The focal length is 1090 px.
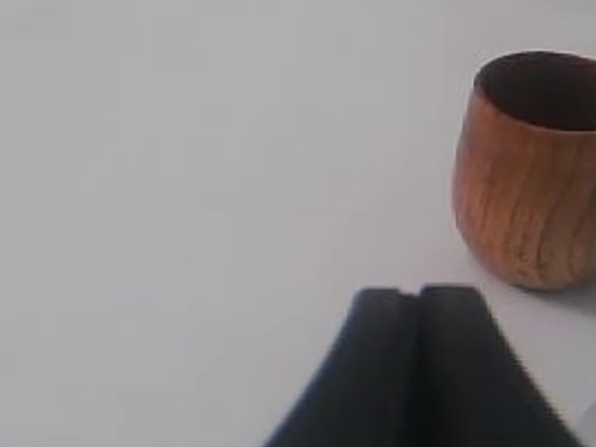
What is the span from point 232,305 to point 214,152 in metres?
0.109

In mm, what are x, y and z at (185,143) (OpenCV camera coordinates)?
(-53, -38, 524)

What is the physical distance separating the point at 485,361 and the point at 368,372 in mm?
11

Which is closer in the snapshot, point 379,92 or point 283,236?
point 283,236

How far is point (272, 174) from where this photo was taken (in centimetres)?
50.2

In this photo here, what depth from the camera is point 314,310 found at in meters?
0.427

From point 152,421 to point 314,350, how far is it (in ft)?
0.207

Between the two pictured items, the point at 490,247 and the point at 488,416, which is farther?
the point at 490,247

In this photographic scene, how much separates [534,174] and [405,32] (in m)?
0.263

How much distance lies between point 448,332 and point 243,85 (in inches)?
18.80

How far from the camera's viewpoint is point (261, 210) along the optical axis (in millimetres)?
479

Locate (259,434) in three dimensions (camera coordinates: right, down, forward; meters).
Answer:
(-0.012, 0.068, 0.377)

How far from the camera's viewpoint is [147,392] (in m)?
0.393

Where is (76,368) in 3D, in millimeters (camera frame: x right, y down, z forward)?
(-76, 49, 403)

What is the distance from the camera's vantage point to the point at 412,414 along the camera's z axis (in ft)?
0.312

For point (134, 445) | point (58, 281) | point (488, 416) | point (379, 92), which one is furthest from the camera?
point (379, 92)

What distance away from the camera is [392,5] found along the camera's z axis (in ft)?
2.173

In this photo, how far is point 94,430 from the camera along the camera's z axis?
0.379m

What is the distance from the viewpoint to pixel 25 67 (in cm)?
58.3

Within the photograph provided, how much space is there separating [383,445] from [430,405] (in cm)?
1.1

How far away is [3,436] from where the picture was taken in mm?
377

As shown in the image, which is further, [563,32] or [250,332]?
[563,32]

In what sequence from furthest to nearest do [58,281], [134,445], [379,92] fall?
[379,92] → [58,281] → [134,445]
